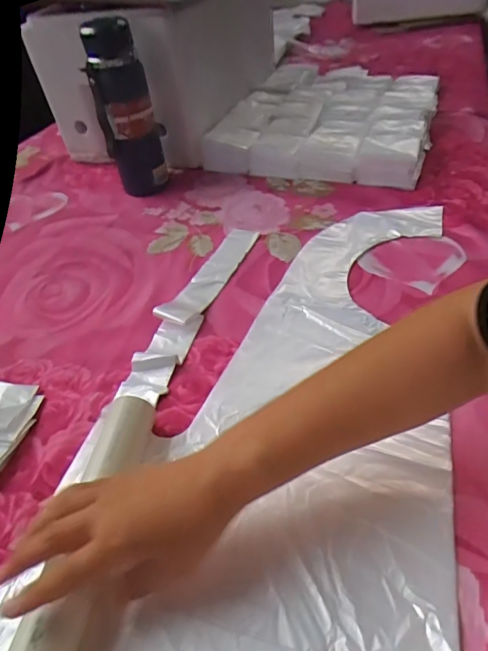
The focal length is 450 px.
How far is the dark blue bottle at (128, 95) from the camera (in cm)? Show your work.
Edge pixels: (97, 17), (152, 195)
Real size ≈ 28.1 cm
Size in pixels = √((152 − 97)² + (195 − 17)²) = 186 px
Distance from the camera = focal length × real size ÷ size in pixels = 450 × 28.1 ÷ 186 = 68.0 cm
